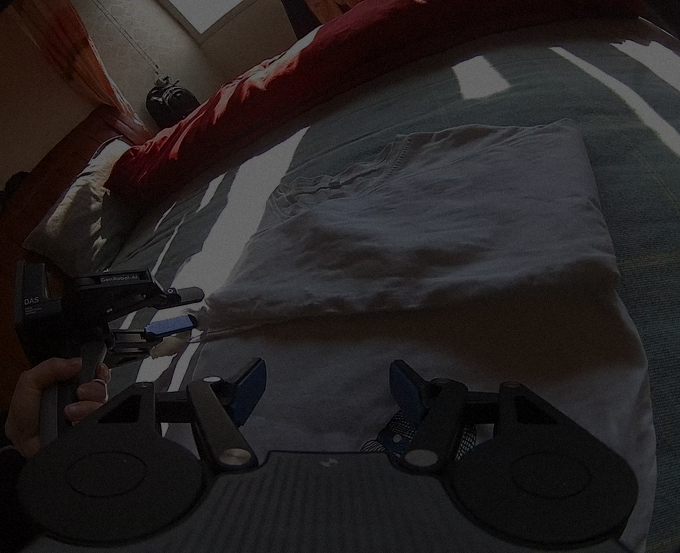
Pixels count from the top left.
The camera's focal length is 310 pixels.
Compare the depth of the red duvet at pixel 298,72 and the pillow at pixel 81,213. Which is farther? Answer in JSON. {"result": "pillow"}
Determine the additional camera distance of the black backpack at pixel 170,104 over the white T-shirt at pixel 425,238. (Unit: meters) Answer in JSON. {"result_m": 1.212}
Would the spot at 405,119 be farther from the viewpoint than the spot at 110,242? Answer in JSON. {"result": false}
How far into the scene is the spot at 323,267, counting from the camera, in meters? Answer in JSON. {"result_m": 0.244}
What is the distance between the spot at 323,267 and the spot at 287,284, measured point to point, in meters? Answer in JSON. {"result_m": 0.034}
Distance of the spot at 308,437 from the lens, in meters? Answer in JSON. {"result_m": 0.177}
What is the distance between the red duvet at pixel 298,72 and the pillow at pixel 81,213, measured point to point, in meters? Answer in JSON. {"result_m": 0.943}
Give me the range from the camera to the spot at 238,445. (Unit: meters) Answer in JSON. {"result_m": 0.061}
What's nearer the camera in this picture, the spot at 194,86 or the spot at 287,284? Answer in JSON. {"result": "spot at 287,284"}
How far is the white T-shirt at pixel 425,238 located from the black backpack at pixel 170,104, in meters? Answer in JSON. {"result_m": 1.863}
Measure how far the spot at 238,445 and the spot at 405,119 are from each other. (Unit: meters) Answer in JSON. {"result_m": 0.390}
